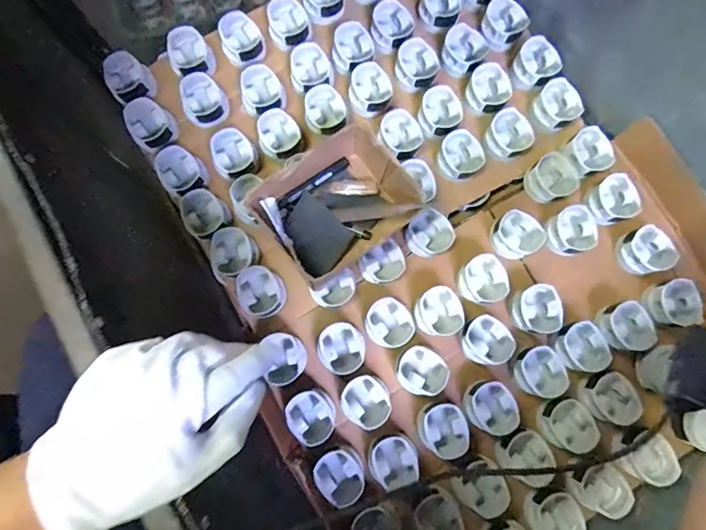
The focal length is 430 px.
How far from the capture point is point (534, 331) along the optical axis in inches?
26.67

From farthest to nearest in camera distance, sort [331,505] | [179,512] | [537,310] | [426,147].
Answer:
[426,147]
[537,310]
[331,505]
[179,512]

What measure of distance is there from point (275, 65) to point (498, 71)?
398 mm

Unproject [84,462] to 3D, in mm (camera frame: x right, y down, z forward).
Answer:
(-156, 115, 250)

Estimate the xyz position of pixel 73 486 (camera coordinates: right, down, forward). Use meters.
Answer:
(-0.159, 0.126, 0.245)

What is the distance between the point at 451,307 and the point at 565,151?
33.6 centimetres

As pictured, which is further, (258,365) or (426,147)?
(426,147)

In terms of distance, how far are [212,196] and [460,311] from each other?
0.440m

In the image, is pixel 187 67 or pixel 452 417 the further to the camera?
pixel 187 67

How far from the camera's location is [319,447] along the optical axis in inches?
25.29

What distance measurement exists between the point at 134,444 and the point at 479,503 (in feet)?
1.794

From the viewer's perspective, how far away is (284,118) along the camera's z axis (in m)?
0.733

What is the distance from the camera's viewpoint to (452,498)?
0.633m

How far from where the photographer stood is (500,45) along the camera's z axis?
77.2 centimetres

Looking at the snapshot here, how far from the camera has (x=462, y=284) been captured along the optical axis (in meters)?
0.702

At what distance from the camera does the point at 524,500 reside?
658 mm

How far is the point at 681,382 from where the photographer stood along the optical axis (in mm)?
345

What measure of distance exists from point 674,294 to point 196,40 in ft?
2.955

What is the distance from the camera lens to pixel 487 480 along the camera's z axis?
0.641 m

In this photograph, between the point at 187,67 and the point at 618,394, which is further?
the point at 187,67

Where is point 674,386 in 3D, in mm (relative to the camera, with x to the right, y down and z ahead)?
(258, 97, 346)

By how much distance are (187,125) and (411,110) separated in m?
0.404

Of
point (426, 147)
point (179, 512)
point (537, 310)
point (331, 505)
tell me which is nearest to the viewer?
point (179, 512)
